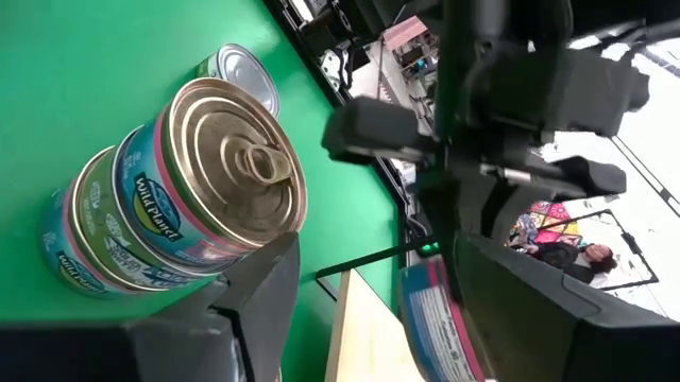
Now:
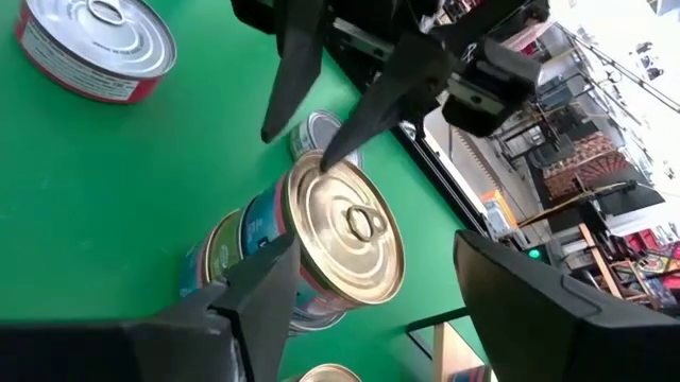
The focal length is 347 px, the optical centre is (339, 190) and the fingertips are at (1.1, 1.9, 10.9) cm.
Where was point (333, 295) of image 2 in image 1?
[226, 241]
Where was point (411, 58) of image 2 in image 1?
out of view
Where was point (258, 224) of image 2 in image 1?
[136, 158]
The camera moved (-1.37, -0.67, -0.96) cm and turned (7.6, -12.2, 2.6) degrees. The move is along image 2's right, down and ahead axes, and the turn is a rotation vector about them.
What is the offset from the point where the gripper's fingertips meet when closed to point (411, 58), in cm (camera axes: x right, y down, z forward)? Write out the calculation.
In image 1: out of view, so can't triangulate
Estimated depth ~ 16.8 cm
Right of the camera = (x - centre x) * depth / focal length = (411 - 339) * 16.8 / 347 = 3.5 cm
Down from the camera = (y - centre y) * depth / focal length = (58 - 190) * 16.8 / 347 = -6.4 cm
From the fingertips = (right, down, depth) - fingertips = (3.5, -6.4, 16.8) - (1.1, 1.9, 10.9) = (2.4, -8.3, 5.9) cm
Between the fingers? no
